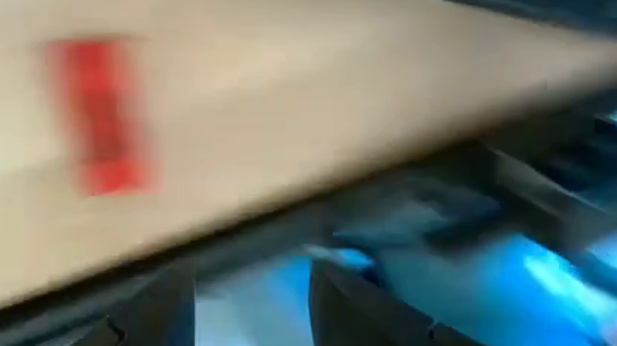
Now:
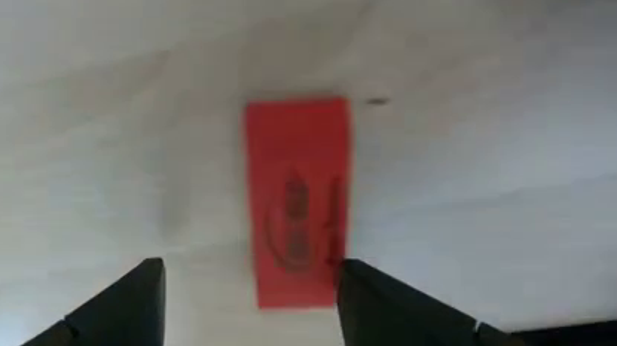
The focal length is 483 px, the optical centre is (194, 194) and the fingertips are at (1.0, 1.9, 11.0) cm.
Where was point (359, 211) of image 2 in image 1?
[153, 112]
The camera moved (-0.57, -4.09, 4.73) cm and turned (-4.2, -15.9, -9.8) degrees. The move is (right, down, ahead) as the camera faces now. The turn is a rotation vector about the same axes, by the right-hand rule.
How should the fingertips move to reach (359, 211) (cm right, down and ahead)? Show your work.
Same point in image 1: (153, 112)
Lens distortion: small
With the camera's turn undone = (153, 112) rotated by (4.2, 15.9, 9.8) degrees = (307, 79)
Shift in y = 79 - 211 = -132 px
Pixels from centre = 79 - 194 = -115 px
Depth = (focal length · move down - pixels from centre · move ahead) / shift = (483 · (-4.09) - (-115) · 4.73) / (-132) = (-1975.47 - (-543.95)) / (-132) = -1431.52 / (-132) = 10.8 cm
Right of the camera = (x - centre x) · depth / focal length = (359 - 194) · 10.8 / 483 = 3.7 cm
Down from the camera = (y - centre y) · depth / focal length = (211 - 194) · 10.8 / 483 = 0.4 cm
Offset = (right, down, depth) - fingertips = (3.7, 0.4, 10.8) - (1.0, 1.9, 11.0) = (2.7, -1.5, -0.2) cm
Would the fingertips close on that exact spot? maybe
